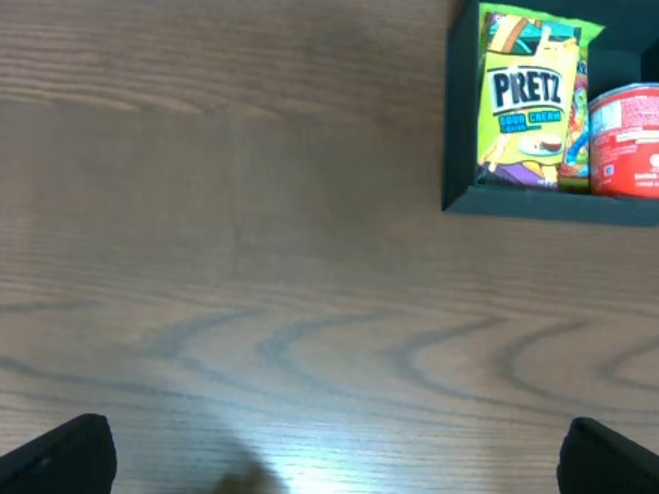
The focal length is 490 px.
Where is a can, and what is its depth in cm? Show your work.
Location: (634, 151)
Endpoints: (637, 84), (637, 196)
Size in pixels = 196 - 84 = 112 px
True size ≈ 9.6 cm
Depth = focal length × true size / size in pixels = 490 × 9.6 / 112 = 42.0 cm
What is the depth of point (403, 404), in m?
0.43
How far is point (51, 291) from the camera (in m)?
0.43
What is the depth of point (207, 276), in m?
0.44
